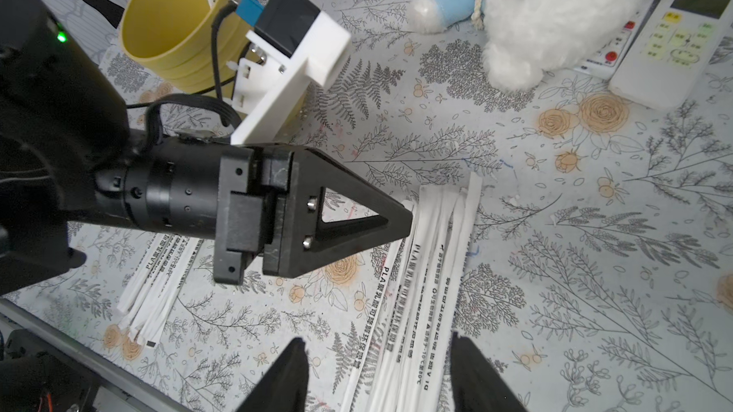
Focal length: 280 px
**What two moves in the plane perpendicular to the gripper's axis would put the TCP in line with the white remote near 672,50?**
right by 25.2 cm / up by 8.6 cm

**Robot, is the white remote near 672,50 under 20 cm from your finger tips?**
no

